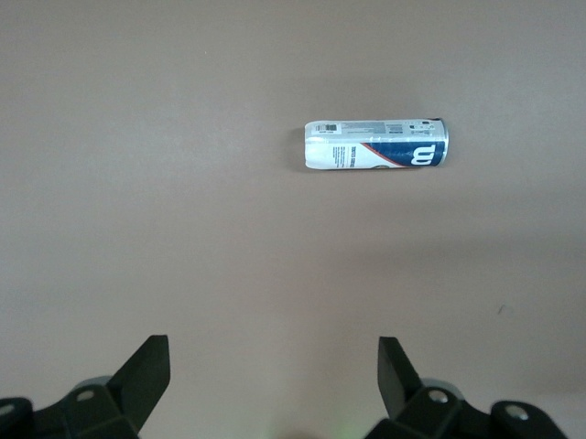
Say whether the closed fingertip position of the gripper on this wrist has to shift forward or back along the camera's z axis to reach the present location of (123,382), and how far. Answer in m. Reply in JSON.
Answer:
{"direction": "back", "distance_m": 0.049}

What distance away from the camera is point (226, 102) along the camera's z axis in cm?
59.1

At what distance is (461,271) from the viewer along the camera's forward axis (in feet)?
2.043

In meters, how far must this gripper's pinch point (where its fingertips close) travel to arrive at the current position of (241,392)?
0.576

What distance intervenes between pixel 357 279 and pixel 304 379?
216 millimetres

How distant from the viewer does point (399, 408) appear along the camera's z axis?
0.118 meters

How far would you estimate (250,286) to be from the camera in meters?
0.638

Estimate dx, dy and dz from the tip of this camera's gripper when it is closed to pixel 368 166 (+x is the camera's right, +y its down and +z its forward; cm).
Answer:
(12.2, -14.9, 38.1)

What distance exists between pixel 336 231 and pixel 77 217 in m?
0.461

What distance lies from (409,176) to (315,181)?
6.31 inches

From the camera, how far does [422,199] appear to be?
0.606 metres

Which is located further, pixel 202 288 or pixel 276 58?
pixel 202 288

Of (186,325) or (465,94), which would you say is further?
(186,325)

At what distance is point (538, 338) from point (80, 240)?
0.848m

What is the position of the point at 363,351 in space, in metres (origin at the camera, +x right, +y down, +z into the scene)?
(0.123, 0.236, 0.650)

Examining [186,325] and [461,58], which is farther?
[186,325]

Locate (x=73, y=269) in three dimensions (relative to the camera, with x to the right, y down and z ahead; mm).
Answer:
(-406, 84, 643)

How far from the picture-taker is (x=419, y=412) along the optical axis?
98 millimetres

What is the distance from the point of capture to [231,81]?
586 mm

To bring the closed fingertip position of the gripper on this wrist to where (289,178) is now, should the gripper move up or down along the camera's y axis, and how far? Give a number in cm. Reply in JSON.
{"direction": "up", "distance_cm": 13.9}

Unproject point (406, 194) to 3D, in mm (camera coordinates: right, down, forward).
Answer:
(188, -50, 606)

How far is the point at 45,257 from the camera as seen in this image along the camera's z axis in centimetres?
64.1

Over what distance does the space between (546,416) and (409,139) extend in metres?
0.468

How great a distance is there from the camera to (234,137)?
1.967 feet

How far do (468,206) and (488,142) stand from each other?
11.1 centimetres
